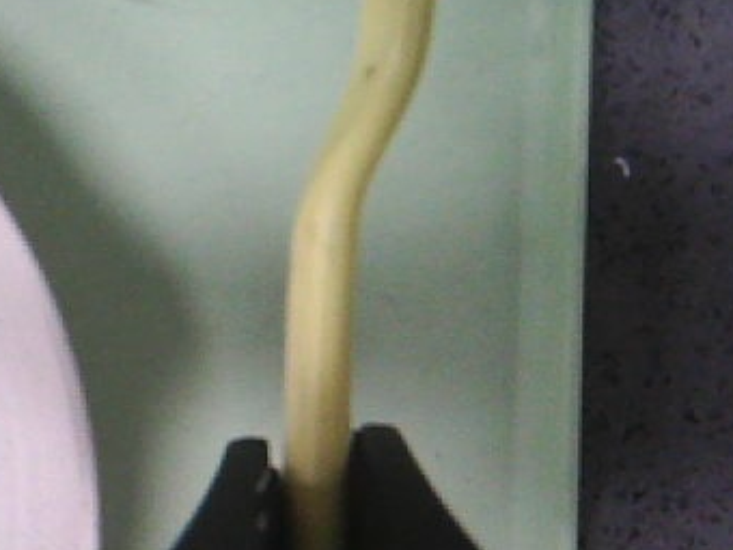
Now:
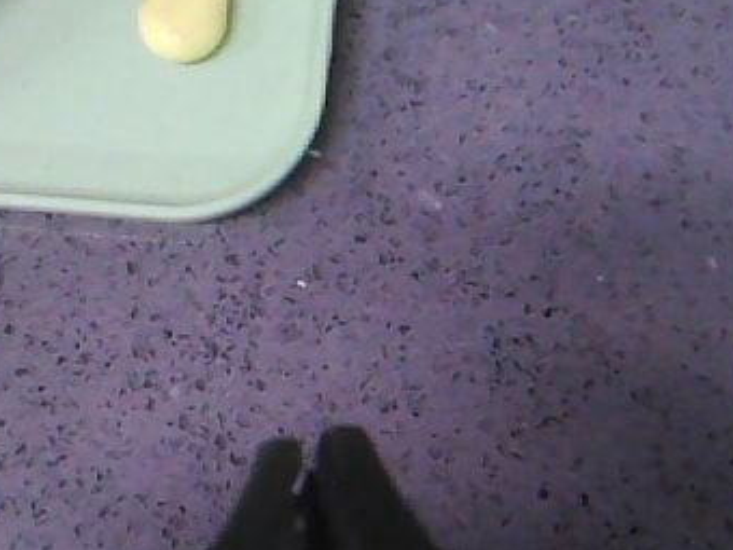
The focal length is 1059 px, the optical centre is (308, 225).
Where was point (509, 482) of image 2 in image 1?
out of view
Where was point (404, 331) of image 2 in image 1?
out of view
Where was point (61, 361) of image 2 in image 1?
out of view
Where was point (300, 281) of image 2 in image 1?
out of view
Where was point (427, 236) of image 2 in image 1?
out of view
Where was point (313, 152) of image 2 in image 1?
out of view
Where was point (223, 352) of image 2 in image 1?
out of view
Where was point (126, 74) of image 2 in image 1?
out of view
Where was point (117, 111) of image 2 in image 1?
out of view
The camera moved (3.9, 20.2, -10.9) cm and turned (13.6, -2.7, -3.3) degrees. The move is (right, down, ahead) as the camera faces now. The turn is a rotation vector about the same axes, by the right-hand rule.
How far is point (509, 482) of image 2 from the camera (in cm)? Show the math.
In image 1: out of view, so can't triangulate
Depth ≈ 24.2 cm
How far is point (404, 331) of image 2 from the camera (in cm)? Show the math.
In image 1: out of view, so can't triangulate
Depth ≈ 25.3 cm
